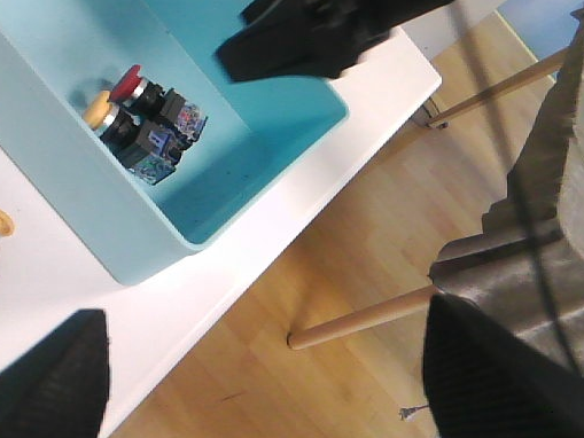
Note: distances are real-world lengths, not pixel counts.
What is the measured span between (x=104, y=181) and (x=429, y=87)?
0.621m

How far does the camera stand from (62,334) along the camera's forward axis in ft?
0.306

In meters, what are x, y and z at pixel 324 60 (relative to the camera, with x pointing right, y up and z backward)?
(0.017, 0.083, -0.290)

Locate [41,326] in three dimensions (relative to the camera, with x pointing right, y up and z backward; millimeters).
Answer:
(-160, -68, -361)

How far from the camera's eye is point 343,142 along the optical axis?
0.650 metres

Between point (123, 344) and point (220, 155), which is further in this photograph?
point (220, 155)

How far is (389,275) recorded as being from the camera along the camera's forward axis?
1.899 metres

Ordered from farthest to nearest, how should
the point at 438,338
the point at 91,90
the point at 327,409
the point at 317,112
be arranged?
the point at 327,409 → the point at 317,112 → the point at 91,90 → the point at 438,338

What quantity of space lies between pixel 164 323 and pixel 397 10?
27.1cm

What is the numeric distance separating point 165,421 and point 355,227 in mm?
908

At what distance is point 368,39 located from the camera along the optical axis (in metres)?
0.279

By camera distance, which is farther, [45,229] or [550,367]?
[45,229]

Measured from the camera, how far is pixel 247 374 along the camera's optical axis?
140.5 cm

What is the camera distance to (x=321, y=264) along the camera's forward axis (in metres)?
1.719

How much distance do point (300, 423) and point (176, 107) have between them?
1.161 m

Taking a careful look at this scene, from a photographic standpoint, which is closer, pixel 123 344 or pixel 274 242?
pixel 123 344

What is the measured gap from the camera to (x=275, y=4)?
0.282 meters

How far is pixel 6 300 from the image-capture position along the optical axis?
35.3cm

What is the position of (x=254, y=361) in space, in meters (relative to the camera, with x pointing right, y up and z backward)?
(-0.095, -0.358, -1.430)

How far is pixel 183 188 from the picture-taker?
0.470 m

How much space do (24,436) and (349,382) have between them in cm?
160.1

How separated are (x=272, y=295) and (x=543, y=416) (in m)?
1.487

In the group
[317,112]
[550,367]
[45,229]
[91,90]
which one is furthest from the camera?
[317,112]
